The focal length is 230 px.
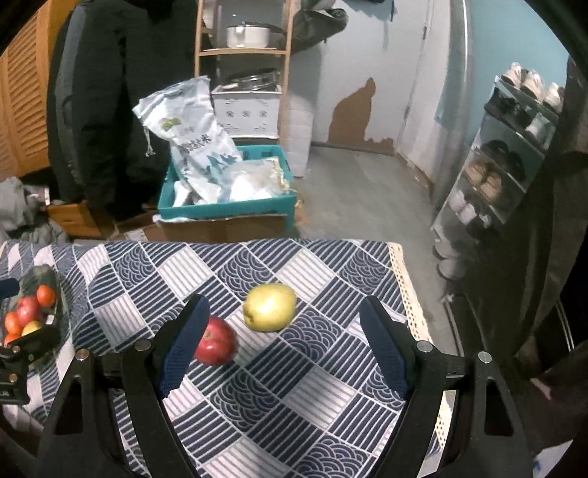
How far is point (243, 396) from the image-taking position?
10.19 inches

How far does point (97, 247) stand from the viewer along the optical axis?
13.71 inches

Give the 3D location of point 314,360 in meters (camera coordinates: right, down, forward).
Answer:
(0.031, 0.176, 0.304)

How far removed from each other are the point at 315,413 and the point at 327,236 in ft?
2.63

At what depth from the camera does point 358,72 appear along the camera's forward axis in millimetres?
1216

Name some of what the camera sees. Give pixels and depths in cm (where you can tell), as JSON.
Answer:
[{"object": "red apple", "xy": [216, 341], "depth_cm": 26.0}, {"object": "yellow-green apple", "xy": [271, 306], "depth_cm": 30.0}, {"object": "clear glass dish", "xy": [41, 281]}, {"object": "teal crate", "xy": [227, 209], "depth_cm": 54.0}, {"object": "printed white sack", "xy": [197, 145], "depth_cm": 54.5}]

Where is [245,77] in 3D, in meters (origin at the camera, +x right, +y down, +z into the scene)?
(-0.166, -0.576, 0.670)

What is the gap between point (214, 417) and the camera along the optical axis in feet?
0.74

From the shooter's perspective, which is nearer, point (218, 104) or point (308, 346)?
point (308, 346)

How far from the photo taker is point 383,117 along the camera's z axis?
147.3 cm

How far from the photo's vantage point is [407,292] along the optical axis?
363mm

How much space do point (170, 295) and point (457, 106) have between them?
1.53m

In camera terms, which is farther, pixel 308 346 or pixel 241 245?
pixel 241 245

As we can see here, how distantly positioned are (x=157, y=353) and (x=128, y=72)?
2.261 feet

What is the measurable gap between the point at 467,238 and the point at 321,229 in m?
0.69

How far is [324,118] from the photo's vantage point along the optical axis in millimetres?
1477

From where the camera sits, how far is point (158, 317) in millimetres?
313

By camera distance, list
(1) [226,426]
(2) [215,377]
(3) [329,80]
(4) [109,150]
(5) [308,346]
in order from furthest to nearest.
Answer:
(3) [329,80], (4) [109,150], (5) [308,346], (2) [215,377], (1) [226,426]
